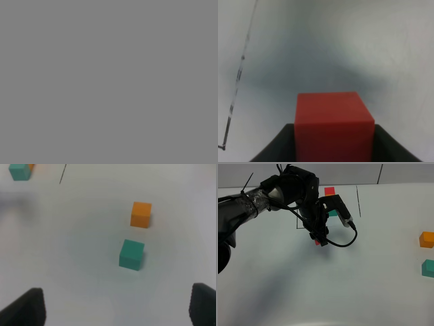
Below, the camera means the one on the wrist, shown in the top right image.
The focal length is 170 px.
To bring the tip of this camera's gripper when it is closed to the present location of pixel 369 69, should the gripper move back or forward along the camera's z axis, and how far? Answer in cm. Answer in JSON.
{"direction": "forward", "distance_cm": 3.5}

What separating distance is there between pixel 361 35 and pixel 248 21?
9.2cm

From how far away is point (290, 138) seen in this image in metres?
0.09

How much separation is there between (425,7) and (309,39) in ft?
0.30

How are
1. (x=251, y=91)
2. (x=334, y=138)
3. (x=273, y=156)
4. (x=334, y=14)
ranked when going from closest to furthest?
(x=273, y=156) < (x=334, y=138) < (x=334, y=14) < (x=251, y=91)

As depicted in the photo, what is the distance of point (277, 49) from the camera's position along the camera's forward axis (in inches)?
5.49

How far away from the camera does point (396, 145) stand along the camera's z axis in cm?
7.7

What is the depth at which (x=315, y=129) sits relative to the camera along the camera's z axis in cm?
8.8

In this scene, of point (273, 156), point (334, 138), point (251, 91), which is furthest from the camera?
point (251, 91)

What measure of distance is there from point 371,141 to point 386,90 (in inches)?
2.36

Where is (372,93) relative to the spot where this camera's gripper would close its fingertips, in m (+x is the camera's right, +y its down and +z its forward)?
(0.033, -0.019, 0.039)

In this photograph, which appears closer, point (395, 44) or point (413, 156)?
point (413, 156)

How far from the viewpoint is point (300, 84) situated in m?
0.14

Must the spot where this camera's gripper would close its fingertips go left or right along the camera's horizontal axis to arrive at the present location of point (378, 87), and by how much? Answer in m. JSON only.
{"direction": "right", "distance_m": 0.038}

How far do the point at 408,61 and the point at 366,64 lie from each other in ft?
0.11

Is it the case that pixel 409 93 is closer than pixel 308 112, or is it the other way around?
pixel 308 112

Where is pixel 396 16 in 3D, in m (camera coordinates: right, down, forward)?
(0.054, -0.043, 0.127)

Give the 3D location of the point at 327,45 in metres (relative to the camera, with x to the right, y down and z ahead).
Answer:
(0.001, -0.023, 0.133)

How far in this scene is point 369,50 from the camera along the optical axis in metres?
0.13

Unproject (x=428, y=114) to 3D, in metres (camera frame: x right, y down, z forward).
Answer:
(0.086, 0.035, 0.141)

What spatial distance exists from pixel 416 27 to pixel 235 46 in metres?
0.15

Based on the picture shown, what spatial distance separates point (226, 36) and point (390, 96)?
147 mm

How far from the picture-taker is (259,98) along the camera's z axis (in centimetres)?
15.2

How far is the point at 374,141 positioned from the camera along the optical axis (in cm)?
8.8

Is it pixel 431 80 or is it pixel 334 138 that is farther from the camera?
pixel 431 80

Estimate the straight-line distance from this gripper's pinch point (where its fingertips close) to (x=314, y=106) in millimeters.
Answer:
21

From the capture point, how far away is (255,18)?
135mm
